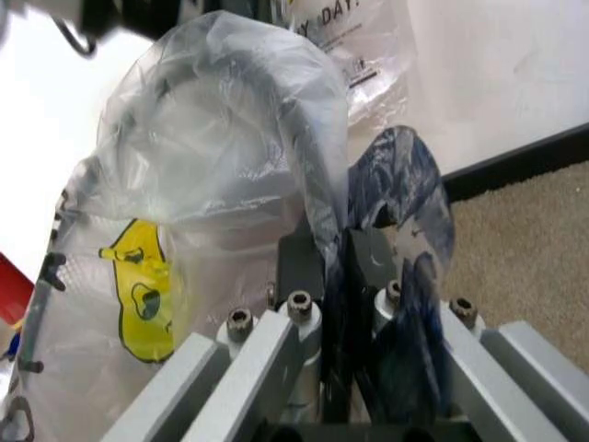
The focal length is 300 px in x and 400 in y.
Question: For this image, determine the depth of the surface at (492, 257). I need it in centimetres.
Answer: 45.3 cm.

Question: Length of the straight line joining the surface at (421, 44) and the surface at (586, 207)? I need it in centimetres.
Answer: 30.5 cm.

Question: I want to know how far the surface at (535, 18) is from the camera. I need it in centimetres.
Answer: 39.7 cm.

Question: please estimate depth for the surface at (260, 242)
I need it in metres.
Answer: 0.152 m.

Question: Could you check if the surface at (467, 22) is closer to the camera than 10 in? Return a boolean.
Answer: False

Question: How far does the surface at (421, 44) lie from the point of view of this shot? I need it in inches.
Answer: 16.6 in.

